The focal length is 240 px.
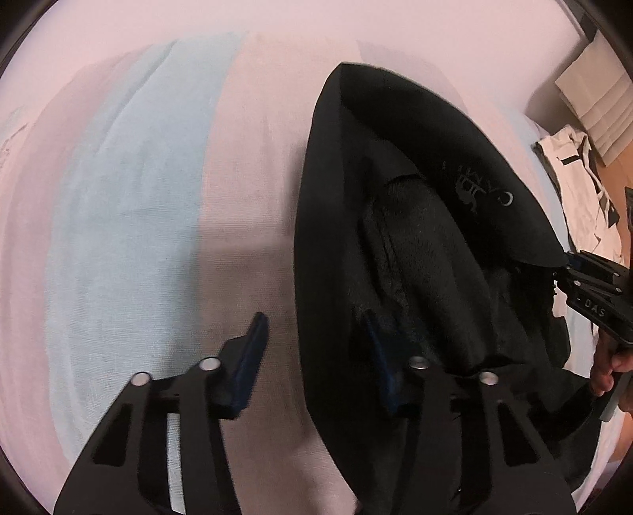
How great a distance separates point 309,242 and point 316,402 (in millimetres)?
67

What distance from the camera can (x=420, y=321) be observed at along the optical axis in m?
0.13

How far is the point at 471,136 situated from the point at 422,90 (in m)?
0.04

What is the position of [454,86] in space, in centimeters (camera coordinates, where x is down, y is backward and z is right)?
(-26.5, -25.5, 21.6)

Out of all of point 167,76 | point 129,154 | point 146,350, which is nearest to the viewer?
point 146,350

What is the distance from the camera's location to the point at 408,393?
61 millimetres

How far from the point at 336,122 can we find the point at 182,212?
113 mm

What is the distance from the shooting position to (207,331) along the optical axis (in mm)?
127

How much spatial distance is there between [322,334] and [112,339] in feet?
0.44

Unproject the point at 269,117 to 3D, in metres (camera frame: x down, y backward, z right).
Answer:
(-0.121, -0.179, -0.037)

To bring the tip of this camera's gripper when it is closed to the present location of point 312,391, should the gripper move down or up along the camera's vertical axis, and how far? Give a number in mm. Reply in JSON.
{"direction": "down", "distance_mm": 20}

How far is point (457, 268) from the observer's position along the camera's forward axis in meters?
0.13

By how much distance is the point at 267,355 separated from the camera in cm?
13.1

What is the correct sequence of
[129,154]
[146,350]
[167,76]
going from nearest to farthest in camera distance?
[146,350]
[129,154]
[167,76]

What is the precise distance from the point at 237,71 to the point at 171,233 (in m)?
0.19

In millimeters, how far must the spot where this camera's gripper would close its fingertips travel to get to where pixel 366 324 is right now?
43

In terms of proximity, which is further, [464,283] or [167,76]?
[167,76]

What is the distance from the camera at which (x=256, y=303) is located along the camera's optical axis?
139mm

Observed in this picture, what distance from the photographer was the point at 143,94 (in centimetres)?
16.3

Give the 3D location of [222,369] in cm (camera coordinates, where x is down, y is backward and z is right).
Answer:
(3.6, -7.2, -3.0)

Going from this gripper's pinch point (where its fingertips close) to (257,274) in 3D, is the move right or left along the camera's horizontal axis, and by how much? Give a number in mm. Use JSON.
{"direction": "left", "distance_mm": 33}

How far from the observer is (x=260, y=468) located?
10.3 centimetres

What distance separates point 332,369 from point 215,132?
18.6 cm

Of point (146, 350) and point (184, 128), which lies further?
point (184, 128)

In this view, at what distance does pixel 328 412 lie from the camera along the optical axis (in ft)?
0.29

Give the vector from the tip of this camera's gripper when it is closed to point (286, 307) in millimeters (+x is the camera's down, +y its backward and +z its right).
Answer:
(-7, -12, -15)
